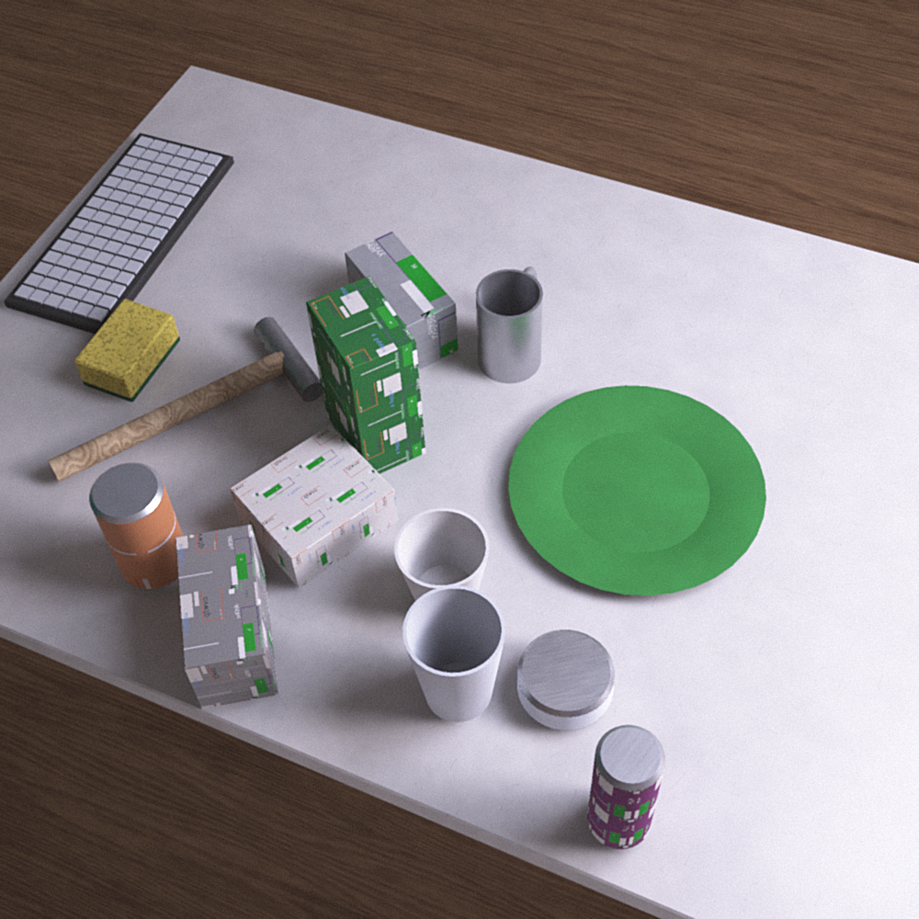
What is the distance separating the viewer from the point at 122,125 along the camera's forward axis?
294.4 centimetres

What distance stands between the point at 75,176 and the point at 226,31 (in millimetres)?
573

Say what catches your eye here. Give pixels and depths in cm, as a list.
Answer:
- mug [509, 336]: 131.7 cm
- cup [441, 550]: 122.9 cm

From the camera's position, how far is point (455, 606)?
3.673ft

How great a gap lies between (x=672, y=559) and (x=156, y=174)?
784 mm

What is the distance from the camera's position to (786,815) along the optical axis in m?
1.093

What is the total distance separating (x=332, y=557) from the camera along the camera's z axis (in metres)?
1.240

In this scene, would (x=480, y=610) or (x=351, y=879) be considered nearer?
(x=480, y=610)

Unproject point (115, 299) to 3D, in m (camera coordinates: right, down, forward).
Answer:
(-0.380, -0.177, 1.444)

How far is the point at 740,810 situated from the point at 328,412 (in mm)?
561

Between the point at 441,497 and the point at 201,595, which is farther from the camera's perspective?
the point at 441,497

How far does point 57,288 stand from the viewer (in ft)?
4.778

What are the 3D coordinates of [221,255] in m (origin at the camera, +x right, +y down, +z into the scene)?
(-0.273, -0.235, 1.503)

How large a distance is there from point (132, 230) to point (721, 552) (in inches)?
30.23

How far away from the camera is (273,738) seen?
1148 mm

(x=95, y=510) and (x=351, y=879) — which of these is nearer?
(x=95, y=510)

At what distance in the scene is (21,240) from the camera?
2.736 metres

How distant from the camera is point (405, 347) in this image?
3.894 feet
